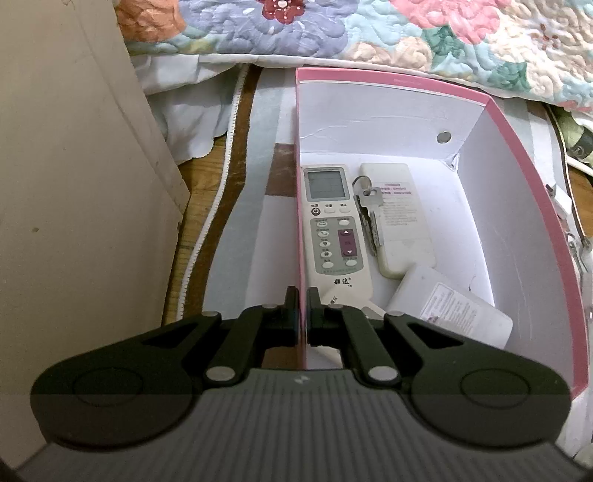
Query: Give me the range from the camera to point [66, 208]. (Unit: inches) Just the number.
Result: 4.1
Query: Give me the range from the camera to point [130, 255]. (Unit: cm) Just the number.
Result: 17.0
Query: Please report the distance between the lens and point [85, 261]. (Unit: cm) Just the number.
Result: 12.0
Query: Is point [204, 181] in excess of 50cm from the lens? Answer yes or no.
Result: No
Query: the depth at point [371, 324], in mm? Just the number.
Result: 91
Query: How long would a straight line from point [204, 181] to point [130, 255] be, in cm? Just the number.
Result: 14.0
